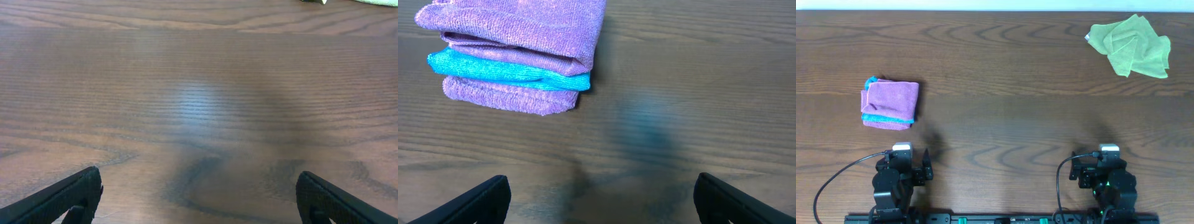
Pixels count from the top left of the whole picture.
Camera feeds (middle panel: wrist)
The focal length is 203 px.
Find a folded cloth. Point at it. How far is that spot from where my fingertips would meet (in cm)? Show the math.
Where the fingertips would meet: at (596, 183), depth ≈ 9.5 cm
Folded cloth: at (517, 56), depth ≈ 18.4 cm
Forward = object depth - fingertip depth = 18.4 - 9.5 = 8.9 cm
Right of the fingertips ≈ -7.4 cm
Down from the fingertips ≈ -8.5 cm
Straight-line distance = sqrt(forward^2 + right^2 + down^2) = sqrt(8.9^2 + (-7.4)^2 + (-8.5)^2) = 14.4 cm
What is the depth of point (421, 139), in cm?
21.3
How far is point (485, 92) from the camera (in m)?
0.216
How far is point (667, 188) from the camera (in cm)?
18.0
